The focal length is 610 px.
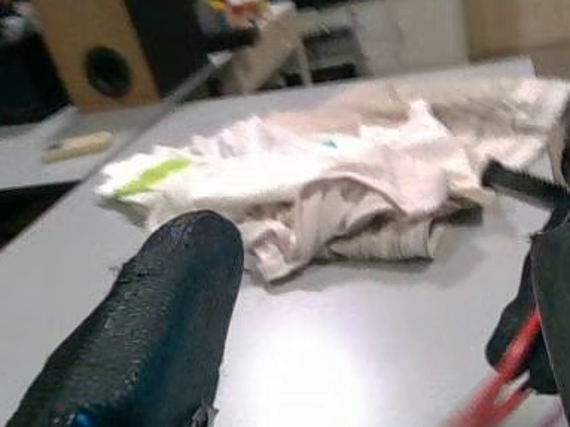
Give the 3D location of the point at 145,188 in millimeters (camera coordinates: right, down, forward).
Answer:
(-185, -32, 818)

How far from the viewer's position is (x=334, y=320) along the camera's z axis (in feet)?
1.760

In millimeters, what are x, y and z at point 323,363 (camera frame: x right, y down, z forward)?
(32, 124, 495)

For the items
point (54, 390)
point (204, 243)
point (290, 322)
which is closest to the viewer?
point (54, 390)

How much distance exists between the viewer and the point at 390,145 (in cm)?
69.4

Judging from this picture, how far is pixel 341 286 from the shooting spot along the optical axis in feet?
1.889

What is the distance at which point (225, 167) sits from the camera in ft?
2.242

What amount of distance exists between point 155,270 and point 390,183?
20.90 inches

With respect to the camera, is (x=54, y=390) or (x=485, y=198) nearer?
(x=54, y=390)

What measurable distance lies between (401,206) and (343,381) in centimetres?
17.9

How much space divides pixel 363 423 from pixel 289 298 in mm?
169

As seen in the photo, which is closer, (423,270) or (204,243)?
(204,243)

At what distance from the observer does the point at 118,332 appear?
0.067 metres

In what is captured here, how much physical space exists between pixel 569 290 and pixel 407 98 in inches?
31.39

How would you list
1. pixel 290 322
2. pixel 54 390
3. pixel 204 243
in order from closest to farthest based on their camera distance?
pixel 54 390
pixel 204 243
pixel 290 322

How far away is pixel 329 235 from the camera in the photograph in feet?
1.970

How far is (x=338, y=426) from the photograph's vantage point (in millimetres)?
439

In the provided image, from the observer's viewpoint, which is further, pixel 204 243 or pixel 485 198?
pixel 485 198

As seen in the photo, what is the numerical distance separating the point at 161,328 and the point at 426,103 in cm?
77.6

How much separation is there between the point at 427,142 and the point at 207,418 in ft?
2.066

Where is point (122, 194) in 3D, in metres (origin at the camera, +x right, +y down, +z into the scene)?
(-0.216, -0.025, 0.827)

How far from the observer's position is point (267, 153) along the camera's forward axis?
27.00 inches

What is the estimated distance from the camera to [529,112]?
739 mm
